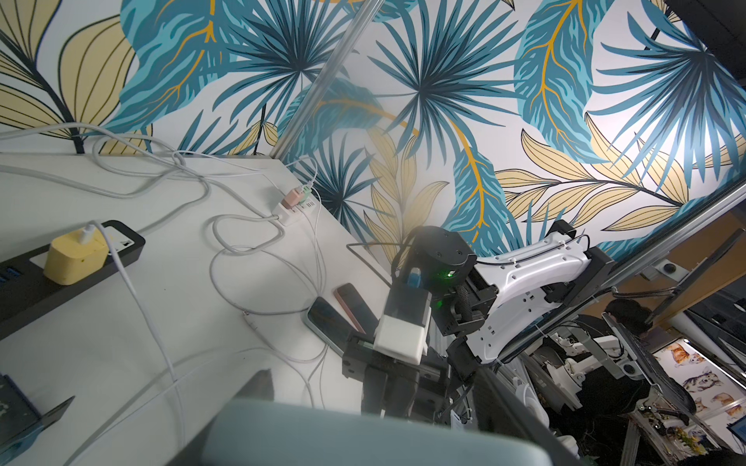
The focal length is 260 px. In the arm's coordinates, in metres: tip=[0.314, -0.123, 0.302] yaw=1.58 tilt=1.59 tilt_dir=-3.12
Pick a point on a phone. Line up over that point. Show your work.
Phone: at (325, 321)
Spot straight below the gripper: below the image
Gap right in the image ≈ 0.107 m
Gap up in the image ≈ 0.326 m
Image right, in the arm's axes = (cos(yaw), sin(yaw)) = (cos(1.58), sin(1.58)) = (-0.009, 1.000)
Image up, in the arm's axes = (-sin(yaw), cos(yaw)) = (-1.000, -0.009)
Move = gap right × image right + gap up × image up = 0.107 × (-0.009, 1.000) + 0.326 × (-1.000, -0.009) = (-0.327, 0.104) m
Target = tip + move = (0.314, -0.123) + (-0.327, 0.104) = (-0.013, -0.019) m
Length of the move = √((-0.327)² + 0.104²) = 0.343 m
Lined up before moving (within 0.02 m)? 0.343 ≥ 0.02, so no
